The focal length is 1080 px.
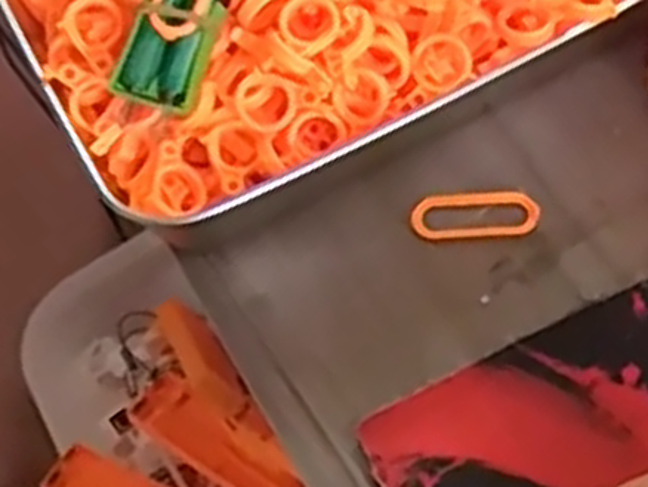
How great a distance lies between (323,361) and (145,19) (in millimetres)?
152

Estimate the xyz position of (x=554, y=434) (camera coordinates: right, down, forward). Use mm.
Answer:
(90, 75, 416)

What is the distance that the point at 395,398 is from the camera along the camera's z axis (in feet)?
1.414

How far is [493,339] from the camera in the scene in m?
0.438

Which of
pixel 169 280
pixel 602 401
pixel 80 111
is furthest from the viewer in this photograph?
pixel 169 280

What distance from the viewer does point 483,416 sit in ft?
1.389

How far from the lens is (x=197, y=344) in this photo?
667mm

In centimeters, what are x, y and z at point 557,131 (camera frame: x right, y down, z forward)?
(10.7, -5.2, 48.9)

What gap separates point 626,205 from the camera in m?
0.459

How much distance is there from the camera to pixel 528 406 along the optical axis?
1.390 ft

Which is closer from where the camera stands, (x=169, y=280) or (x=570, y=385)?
(x=570, y=385)

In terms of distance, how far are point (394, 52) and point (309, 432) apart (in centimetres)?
15.6

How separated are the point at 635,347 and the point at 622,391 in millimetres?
20

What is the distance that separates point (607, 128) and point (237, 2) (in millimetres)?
174

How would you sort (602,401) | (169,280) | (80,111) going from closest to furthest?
(602,401), (80,111), (169,280)

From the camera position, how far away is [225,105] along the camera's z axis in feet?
1.471

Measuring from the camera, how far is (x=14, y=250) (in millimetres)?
943

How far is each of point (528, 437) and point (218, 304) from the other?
0.142m

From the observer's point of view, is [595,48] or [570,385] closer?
[570,385]

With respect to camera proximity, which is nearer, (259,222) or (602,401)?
(602,401)

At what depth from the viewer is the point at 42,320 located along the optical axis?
722 mm

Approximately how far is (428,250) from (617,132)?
0.106 meters

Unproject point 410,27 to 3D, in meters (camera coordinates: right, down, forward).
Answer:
(0.036, -0.090, 0.445)
